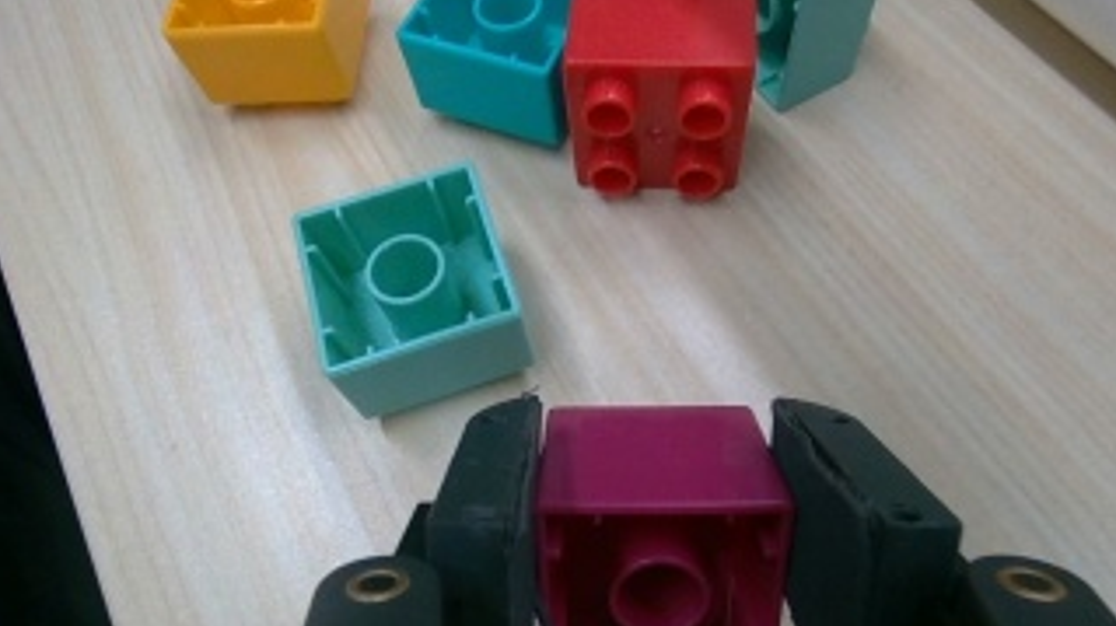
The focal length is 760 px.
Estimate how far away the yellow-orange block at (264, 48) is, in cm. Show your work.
Actual span ≈ 3.7 cm
Opposite edges: (173, 48), (365, 48)
Span in pixels = 365 - 173 = 192 px
Depth = focal length * actual span / span in pixels = 760 * 3.7 / 192 = 14.6 cm
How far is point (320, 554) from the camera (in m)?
0.128
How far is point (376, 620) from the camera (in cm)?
6.5
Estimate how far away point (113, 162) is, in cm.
16.4
